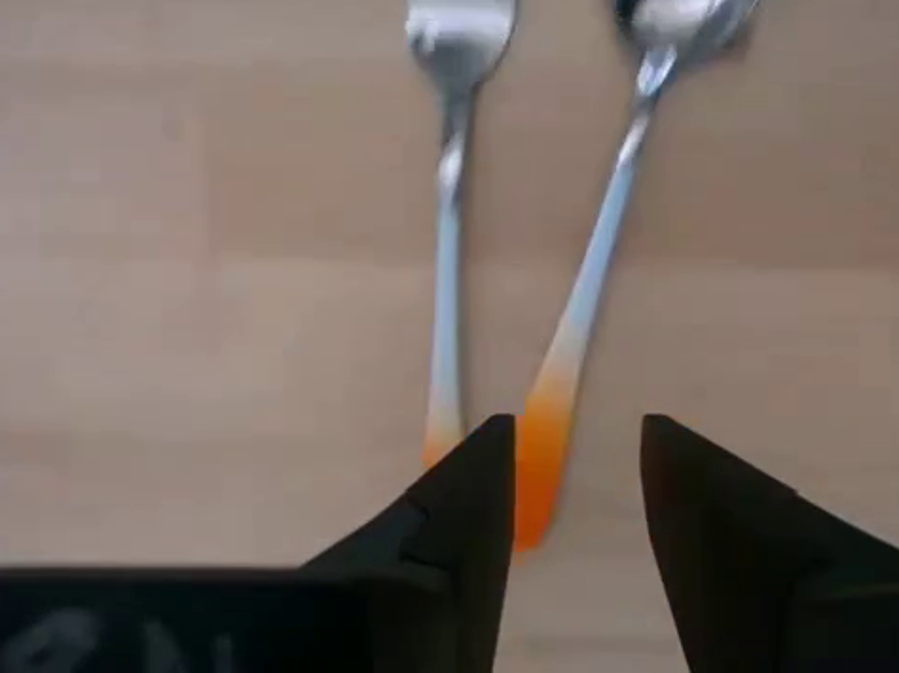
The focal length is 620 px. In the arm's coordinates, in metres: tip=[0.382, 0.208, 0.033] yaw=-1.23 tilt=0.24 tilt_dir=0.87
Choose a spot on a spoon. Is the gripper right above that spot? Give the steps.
Spoon: pixel (679, 25)
Spot straight below the gripper: (589, 394)
Gap right in the picture ≈ 0.018 m
Gap up in the picture ≈ 0.080 m
Picture right, in the arm's axes = (cos(yaw), sin(yaw)) = (cos(-1.23), sin(-1.23)) = (0.334, -0.942)
Picture up, in the arm's axes = (-sin(yaw), cos(yaw)) = (0.942, 0.334)
Move = gap right × picture right + gap up × picture up = 0.018 × (0.334, -0.942) + 0.080 × (0.942, 0.334) = (0.081, 0.010) m
Target = tip + move = (0.382, 0.208) + (0.081, 0.010) = (0.463, 0.218) m
Distance to move = √(0.081² + 0.010²) = 0.082 m
Lined up (within 0.02 m)? 0.082 ≥ 0.02, so no
